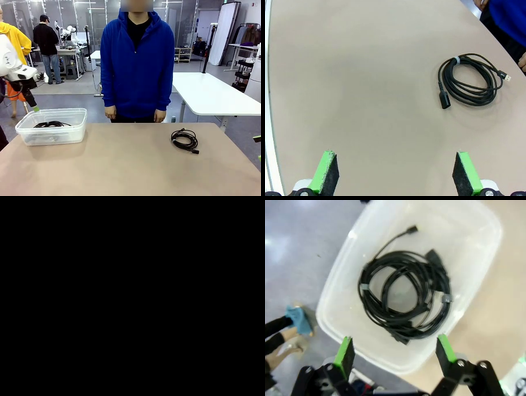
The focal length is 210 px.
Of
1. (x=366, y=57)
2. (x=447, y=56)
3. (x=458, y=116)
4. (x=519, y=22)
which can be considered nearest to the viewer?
(x=458, y=116)

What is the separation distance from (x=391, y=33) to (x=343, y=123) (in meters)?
0.257

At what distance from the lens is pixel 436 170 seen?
1.071 ft

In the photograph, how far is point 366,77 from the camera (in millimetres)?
406

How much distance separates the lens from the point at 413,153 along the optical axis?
337 mm

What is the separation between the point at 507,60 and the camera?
512 millimetres

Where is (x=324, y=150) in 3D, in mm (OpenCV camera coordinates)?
(-114, 84, 315)

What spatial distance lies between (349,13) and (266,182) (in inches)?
18.37

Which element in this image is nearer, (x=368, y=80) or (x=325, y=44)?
(x=368, y=80)

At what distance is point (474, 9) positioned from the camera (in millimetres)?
2435

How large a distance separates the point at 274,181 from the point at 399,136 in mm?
308

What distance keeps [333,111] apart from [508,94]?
386 millimetres

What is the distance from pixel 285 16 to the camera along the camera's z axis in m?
0.480

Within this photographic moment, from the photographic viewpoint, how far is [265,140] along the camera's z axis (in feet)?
1.444

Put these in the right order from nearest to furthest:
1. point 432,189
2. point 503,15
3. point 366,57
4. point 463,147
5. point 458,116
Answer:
1. point 432,189
2. point 463,147
3. point 458,116
4. point 366,57
5. point 503,15

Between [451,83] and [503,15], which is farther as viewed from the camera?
[503,15]

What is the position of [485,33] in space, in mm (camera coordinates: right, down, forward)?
(268, -192, 561)

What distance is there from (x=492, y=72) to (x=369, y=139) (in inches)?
13.32

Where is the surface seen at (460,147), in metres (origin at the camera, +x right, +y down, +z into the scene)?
(0.117, 0.087, 0.354)

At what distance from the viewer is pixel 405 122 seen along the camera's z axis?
36.6 centimetres

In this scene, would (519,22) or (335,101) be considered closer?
(335,101)

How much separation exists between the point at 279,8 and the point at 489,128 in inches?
24.44

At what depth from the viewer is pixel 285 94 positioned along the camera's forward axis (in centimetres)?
35.7
